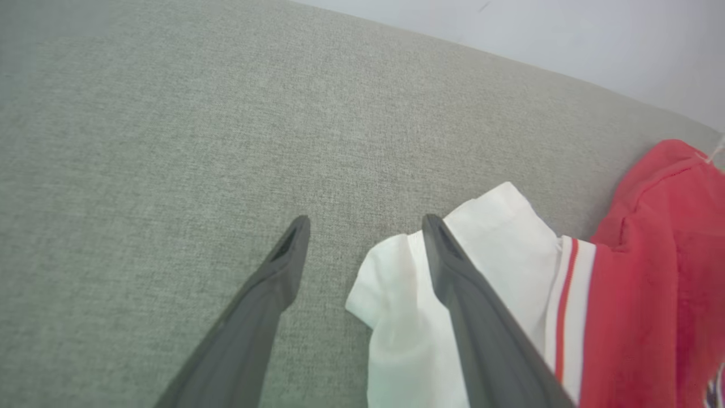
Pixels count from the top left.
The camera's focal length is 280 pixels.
* **pixel (x=241, y=327) observed depth (cm):** 6.4
* **which nearer pixel (x=500, y=106) vs the white sleeve near (x=498, y=227):** white sleeve near (x=498, y=227)
* **pixel (x=522, y=281) or pixel (x=151, y=334) farther away:** pixel (x=522, y=281)
* **pixel (x=365, y=142) camera distance (cm):** 16.6
* **straight-line distance pixel (x=522, y=281) to the white sleeve near (x=498, y=227) (cm):** 2.9
* **pixel (x=310, y=71) depth estimate (cm):** 19.0
